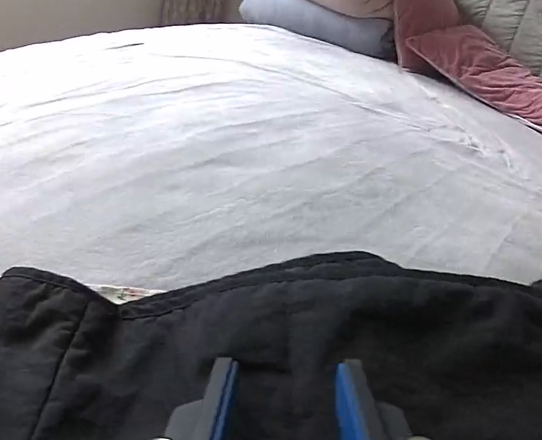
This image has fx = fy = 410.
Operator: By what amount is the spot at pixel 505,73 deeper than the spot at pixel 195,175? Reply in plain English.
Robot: The spot at pixel 505,73 sits deeper in the scene than the spot at pixel 195,175, by 68.7 centimetres.
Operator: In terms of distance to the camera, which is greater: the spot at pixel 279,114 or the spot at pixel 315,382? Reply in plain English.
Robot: Of the spot at pixel 279,114 and the spot at pixel 315,382, the one with the larger depth is the spot at pixel 279,114.
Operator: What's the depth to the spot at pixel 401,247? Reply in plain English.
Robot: The depth of the spot at pixel 401,247 is 36.1 centimetres.
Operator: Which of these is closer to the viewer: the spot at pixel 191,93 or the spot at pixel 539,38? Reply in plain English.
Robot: From the camera's viewpoint, the closer of the spot at pixel 191,93 and the spot at pixel 539,38 is the spot at pixel 191,93.
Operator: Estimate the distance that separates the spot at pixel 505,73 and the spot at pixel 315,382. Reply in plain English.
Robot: As the crow flies, the spot at pixel 505,73 to the spot at pixel 315,382 is 129.2 centimetres.
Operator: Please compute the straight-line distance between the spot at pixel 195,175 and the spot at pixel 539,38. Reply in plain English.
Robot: The spot at pixel 539,38 lies at a distance from the spot at pixel 195,175 of about 147.9 centimetres.
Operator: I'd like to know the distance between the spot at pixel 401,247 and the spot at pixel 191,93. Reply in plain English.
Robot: The vector from the spot at pixel 401,247 to the spot at pixel 191,93 has a length of 39.9 centimetres.
